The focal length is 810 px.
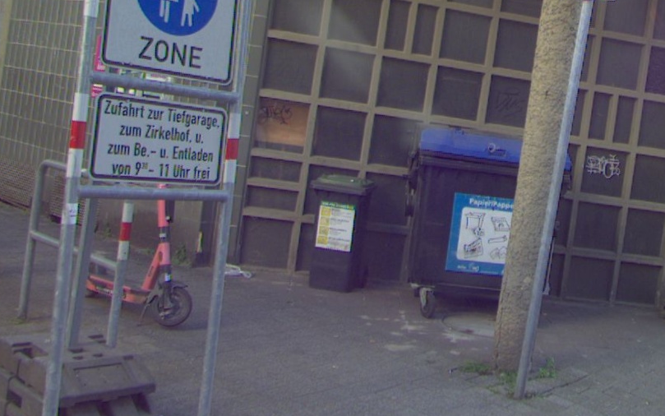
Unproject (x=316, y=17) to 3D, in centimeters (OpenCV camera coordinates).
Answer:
(-14, -161, 725)

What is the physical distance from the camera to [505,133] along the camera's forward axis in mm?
7307

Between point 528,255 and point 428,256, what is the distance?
4.33 feet

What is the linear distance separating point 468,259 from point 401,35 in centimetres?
216

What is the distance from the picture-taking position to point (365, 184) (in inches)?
274

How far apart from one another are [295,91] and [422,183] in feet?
5.58

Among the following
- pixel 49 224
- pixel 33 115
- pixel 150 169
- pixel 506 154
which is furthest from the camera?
pixel 33 115

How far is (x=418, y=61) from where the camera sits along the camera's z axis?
23.8 feet

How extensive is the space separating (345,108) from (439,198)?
1.51 meters

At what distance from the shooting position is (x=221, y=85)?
362 centimetres

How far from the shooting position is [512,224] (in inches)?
246

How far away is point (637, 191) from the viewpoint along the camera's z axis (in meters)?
7.43

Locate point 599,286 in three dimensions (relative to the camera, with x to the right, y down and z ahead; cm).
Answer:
(252, 74, 747)

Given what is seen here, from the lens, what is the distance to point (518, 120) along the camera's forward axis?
7341 mm

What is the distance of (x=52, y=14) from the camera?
9.18 metres

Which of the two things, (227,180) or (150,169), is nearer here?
(150,169)

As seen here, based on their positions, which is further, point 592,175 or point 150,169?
point 592,175

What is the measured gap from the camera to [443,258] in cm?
634

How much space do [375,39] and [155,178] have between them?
4.17m

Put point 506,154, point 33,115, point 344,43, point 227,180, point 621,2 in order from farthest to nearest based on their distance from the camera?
point 33,115
point 344,43
point 506,154
point 621,2
point 227,180

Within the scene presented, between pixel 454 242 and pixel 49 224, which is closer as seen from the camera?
pixel 454 242

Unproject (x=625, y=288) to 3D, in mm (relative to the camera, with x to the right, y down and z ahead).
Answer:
(2790, 767, 7496)

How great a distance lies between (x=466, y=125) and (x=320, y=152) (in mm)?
1319
